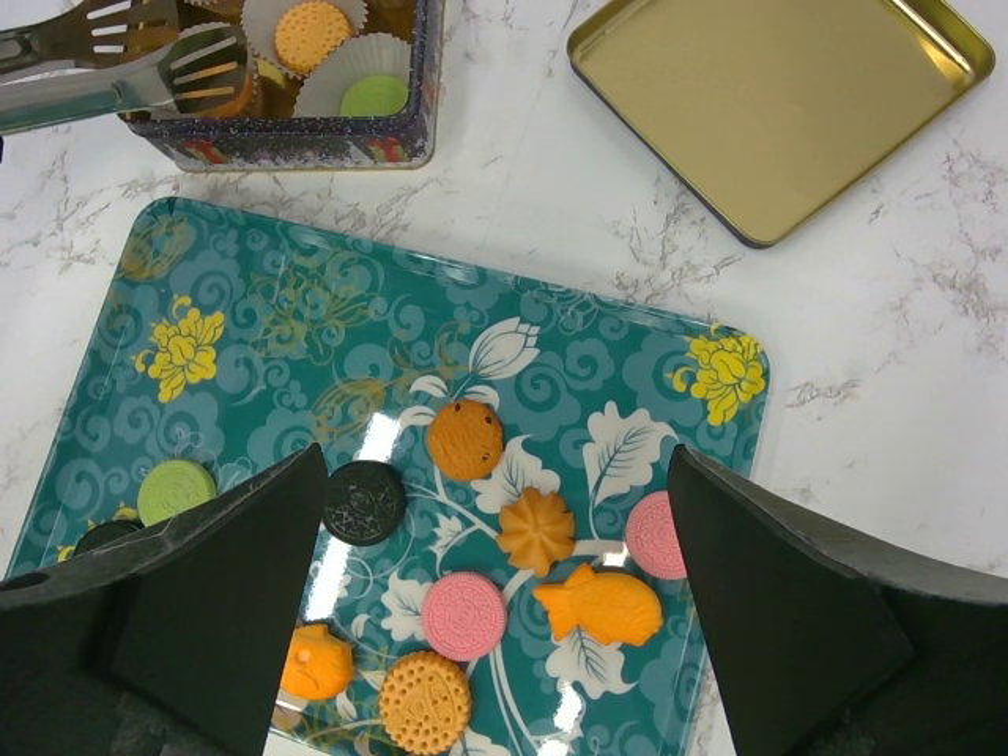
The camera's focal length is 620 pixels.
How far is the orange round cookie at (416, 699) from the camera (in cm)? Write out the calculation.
Actual size ≈ 4.7 cm
Edges: (383, 683), (467, 725)
Size in pixels = √((467 - 383)² + (725 - 683)²) = 94 px
Distance = focal length × actual size / size in pixels = 620 × 4.7 / 94 = 31.0 cm
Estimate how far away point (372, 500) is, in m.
0.324
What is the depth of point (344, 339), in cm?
35.5
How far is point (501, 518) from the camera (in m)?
0.324
